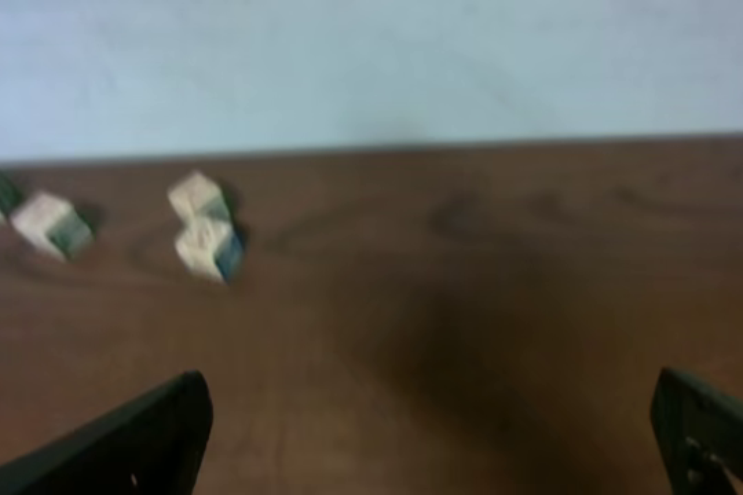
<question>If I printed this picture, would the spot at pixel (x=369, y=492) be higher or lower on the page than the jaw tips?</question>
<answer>lower</answer>
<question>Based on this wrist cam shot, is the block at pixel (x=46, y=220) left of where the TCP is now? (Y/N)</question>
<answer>Y</answer>
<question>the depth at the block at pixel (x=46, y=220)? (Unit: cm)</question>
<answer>32.8 centimetres</answer>
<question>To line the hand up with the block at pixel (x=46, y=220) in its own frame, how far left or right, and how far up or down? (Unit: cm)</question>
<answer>left by 28.1 centimetres; down by 4.8 centimetres</answer>
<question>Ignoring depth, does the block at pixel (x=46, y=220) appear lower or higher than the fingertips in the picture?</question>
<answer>higher</answer>
